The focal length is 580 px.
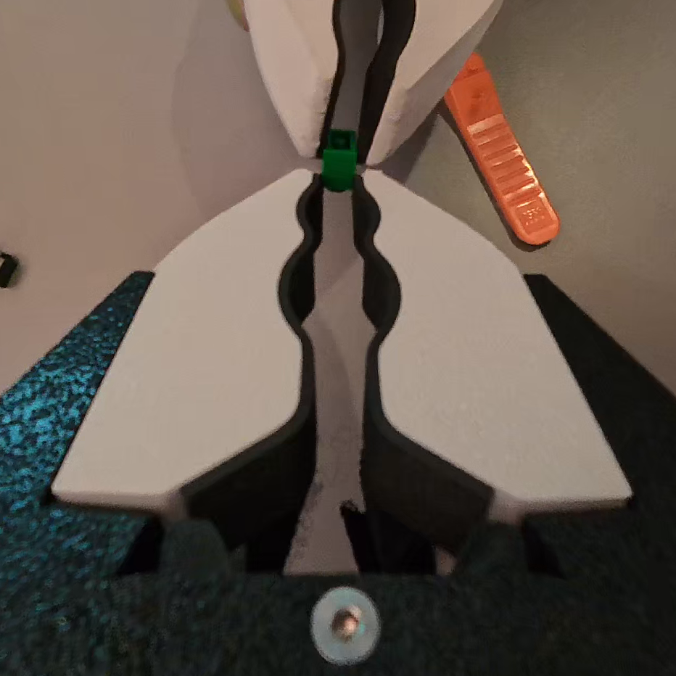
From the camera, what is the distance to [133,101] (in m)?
0.21

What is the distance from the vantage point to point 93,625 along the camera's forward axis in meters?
0.06

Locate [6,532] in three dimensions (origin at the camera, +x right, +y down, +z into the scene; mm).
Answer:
(-34, 18, 65)

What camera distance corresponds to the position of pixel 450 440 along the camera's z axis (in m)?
0.07

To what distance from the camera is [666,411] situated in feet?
0.25

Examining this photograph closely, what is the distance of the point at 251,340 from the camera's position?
0.09 m

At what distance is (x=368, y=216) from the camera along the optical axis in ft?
0.37

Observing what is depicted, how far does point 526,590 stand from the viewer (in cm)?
5.8

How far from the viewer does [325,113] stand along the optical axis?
0.406ft

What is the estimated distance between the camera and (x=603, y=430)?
75 mm
